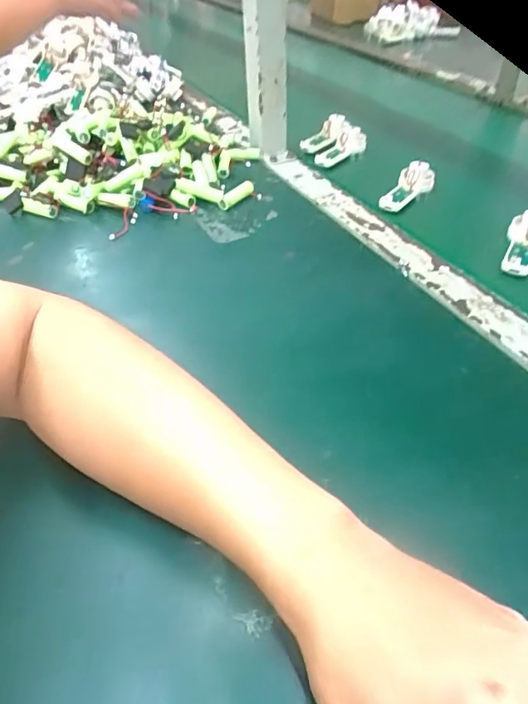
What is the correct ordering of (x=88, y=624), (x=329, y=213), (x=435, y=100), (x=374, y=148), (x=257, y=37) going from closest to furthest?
(x=88, y=624) → (x=329, y=213) → (x=257, y=37) → (x=374, y=148) → (x=435, y=100)

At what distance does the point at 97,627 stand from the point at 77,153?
0.521 metres

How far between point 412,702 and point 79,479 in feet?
0.713

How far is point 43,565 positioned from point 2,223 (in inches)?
17.24

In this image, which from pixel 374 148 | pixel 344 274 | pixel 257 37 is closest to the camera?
pixel 344 274

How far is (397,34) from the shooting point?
4.156 feet

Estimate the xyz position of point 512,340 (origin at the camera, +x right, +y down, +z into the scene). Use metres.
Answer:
(0.193, -0.009, 0.388)

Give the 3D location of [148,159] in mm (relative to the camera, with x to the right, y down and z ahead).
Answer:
(-135, -225, 586)

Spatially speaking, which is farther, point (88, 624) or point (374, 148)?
point (374, 148)

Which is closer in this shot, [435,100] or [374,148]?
[374,148]

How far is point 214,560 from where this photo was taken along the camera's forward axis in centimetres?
27.0

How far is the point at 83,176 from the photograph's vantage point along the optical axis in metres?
0.579

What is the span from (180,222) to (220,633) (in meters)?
0.403

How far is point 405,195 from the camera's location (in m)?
0.568

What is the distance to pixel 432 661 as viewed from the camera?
0.175 m

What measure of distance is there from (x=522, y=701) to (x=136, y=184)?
1.797ft

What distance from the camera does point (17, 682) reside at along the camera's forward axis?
238mm

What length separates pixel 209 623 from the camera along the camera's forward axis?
249mm

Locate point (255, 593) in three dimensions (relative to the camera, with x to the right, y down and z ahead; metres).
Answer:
(-0.004, 0.123, 0.255)

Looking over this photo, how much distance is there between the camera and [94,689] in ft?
0.787

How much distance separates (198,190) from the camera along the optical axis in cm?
56.3

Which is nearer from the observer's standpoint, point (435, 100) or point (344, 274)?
point (344, 274)

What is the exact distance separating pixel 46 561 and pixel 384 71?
4.188 feet
